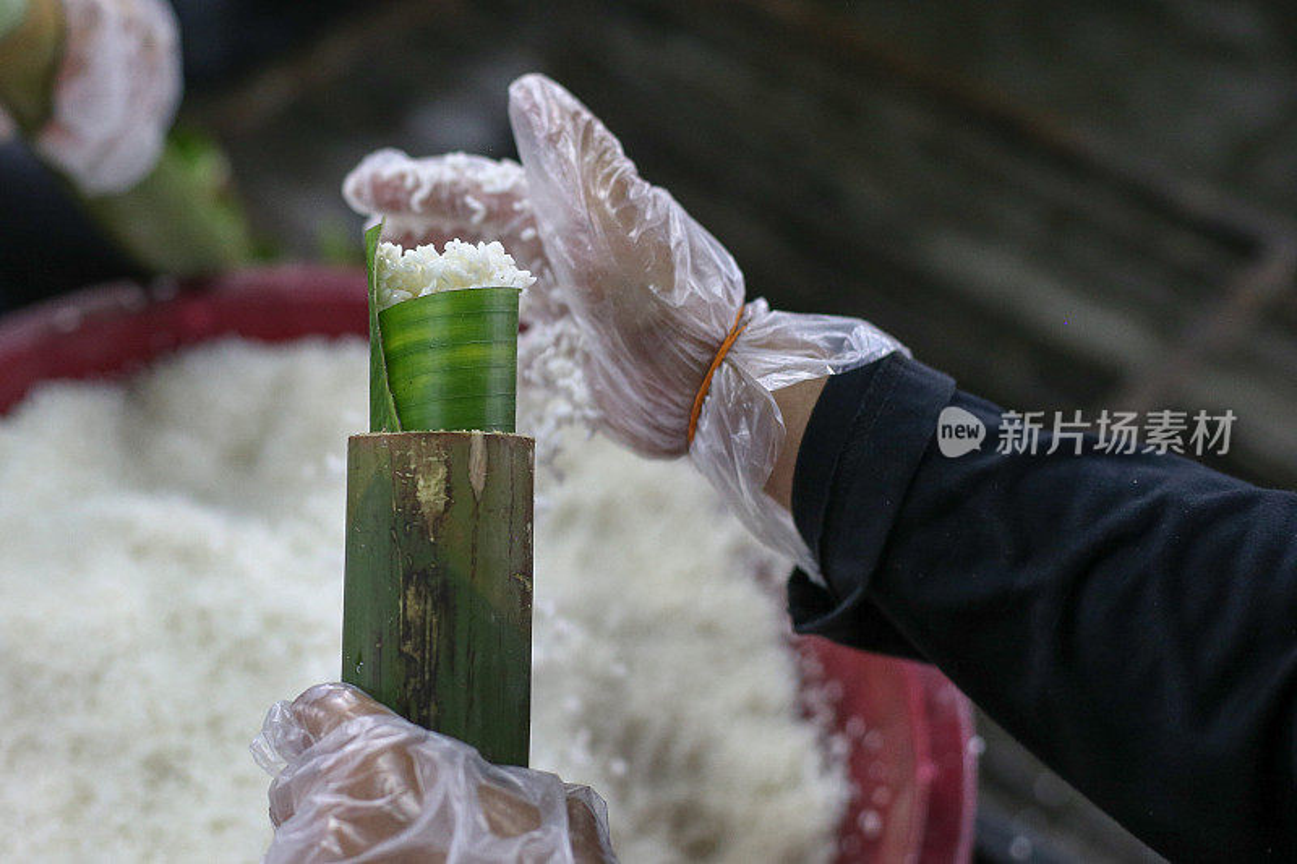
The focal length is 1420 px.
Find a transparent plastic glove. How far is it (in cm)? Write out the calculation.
Position in the image: (631, 294)
Endpoints: (383, 153), (816, 566)
Apparent size = √((816 - 383)² + (566 - 153)²) = 598 px
True size ≈ 22.4 cm
Depth = focal length · true size / apparent size = 1420 · 22.4 / 598 = 53.2 cm
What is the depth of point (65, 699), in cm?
60.3
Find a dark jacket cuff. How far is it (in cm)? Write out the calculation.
Position in the image: (850, 480)
Endpoints: (830, 636), (892, 354)
Apparent size = √((892 - 830)² + (636 - 354)²) = 289 px
True size ≈ 10.4 cm
Depth = focal length · true size / apparent size = 1420 · 10.4 / 289 = 51.1 cm
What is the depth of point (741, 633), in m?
0.71
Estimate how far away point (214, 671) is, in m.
0.62
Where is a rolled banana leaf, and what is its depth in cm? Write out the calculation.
Position in the image: (443, 359)
Endpoints: (370, 302), (514, 414)
Apparent size = √((514 - 370)² + (414 - 302)²) = 182 px
True size ≈ 5.8 cm
Depth = focal length · true size / apparent size = 1420 · 5.8 / 182 = 45.3 cm
